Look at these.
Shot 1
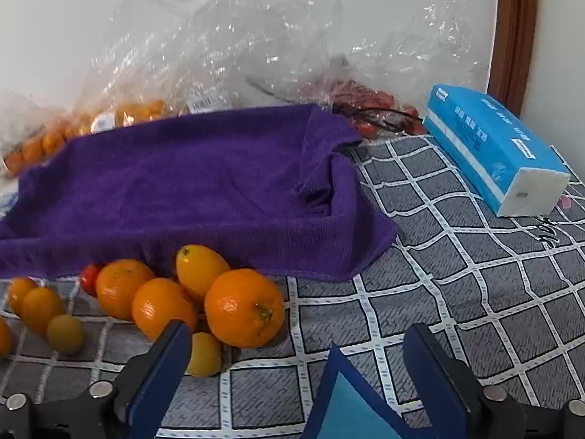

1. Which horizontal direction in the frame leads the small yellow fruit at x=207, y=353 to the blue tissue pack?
right
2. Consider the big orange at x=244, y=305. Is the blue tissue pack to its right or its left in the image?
right
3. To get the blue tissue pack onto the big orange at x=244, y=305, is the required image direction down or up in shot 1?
down
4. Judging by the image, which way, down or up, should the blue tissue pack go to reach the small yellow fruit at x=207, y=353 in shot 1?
down
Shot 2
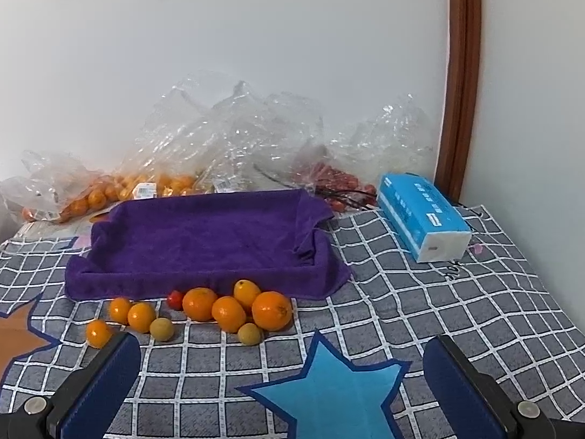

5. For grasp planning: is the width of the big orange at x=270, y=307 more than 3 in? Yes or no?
no
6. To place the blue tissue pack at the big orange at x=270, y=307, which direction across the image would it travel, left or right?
left
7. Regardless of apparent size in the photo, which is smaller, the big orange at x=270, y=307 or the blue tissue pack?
the big orange
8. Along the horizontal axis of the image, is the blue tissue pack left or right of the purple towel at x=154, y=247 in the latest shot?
right
